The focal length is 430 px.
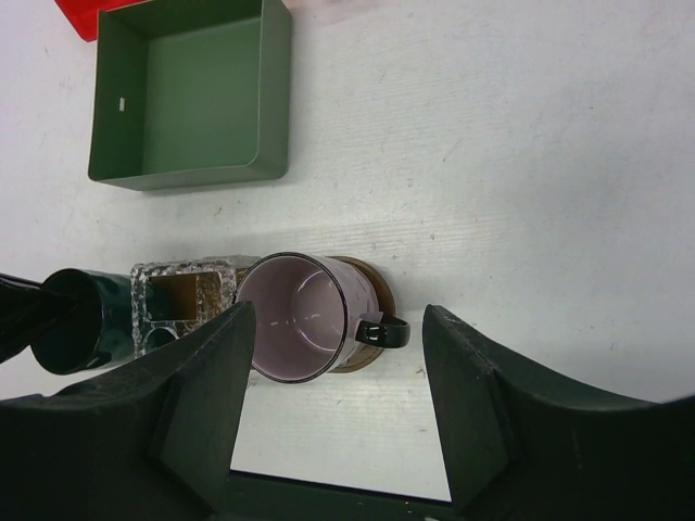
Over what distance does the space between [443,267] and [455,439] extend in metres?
0.267

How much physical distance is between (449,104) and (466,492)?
0.340 meters

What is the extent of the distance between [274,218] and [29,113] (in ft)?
1.364

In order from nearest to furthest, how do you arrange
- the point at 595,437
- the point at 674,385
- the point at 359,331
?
the point at 595,437 → the point at 359,331 → the point at 674,385

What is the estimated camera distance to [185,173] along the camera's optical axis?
406 millimetres

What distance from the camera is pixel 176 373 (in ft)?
0.274

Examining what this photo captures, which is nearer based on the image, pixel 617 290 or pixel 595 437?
pixel 595 437

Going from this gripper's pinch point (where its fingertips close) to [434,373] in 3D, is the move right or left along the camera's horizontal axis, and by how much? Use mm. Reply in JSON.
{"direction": "right", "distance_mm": 30}

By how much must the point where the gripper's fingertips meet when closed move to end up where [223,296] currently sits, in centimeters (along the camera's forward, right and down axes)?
(16.6, -8.7, 0.9)

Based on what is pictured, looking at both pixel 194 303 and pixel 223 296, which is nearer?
pixel 223 296

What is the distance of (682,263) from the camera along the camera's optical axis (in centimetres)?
30.6

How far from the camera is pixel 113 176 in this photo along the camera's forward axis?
17.95 inches

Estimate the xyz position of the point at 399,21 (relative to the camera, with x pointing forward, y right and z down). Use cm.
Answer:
(39.6, 5.0, -22.2)

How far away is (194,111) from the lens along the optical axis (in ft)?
1.552

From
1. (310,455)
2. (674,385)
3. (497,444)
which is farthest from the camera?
(310,455)

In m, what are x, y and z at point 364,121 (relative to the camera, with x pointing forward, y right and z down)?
(0.401, 0.018, -0.130)

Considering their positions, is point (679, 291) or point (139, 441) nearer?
point (139, 441)

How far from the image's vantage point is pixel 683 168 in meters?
0.310

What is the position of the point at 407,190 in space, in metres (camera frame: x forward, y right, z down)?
(0.382, 0.056, -0.061)

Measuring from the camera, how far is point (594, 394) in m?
0.072

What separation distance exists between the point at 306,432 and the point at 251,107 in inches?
13.04

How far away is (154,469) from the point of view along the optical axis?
0.240 feet

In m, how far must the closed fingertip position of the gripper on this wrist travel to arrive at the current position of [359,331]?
0.133

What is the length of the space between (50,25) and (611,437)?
754 millimetres

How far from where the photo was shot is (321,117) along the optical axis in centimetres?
41.7

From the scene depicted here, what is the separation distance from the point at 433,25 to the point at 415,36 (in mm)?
18

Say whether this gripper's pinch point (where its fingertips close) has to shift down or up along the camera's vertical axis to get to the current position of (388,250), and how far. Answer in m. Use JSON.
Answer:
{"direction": "up", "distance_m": 0.027}
